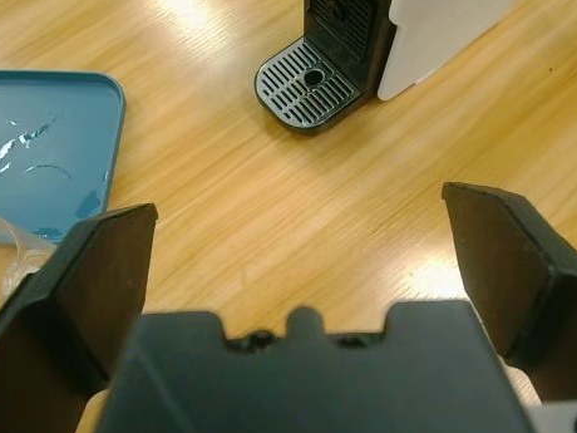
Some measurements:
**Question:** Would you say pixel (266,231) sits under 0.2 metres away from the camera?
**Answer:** No.

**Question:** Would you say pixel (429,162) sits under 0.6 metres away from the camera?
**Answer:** Yes.

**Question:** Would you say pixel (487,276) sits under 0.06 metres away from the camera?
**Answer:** No.

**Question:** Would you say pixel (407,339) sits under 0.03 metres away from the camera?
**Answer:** No.

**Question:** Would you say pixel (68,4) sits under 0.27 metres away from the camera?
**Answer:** No.

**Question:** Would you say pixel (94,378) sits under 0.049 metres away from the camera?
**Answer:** No.

